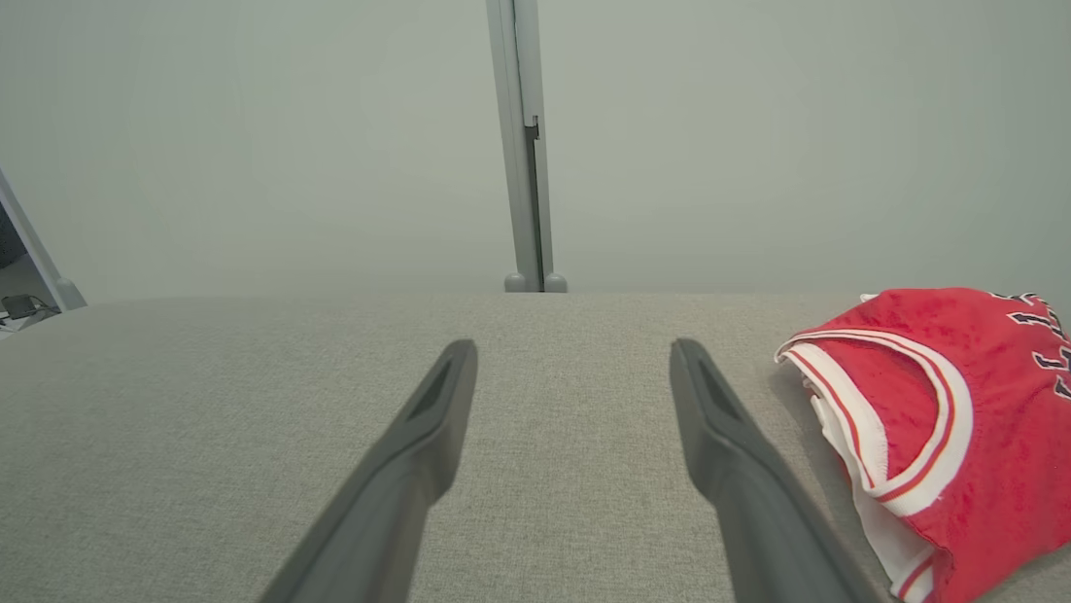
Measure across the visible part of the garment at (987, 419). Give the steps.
Actual size ≈ 16.1 cm
Edge pixels: (924, 290), (1051, 551)
Size in pixels = sqrt((1051 - 924)^2 + (551 - 290)^2) = 290 px
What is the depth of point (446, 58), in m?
0.711
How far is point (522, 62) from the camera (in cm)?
70.5
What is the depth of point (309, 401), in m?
0.365
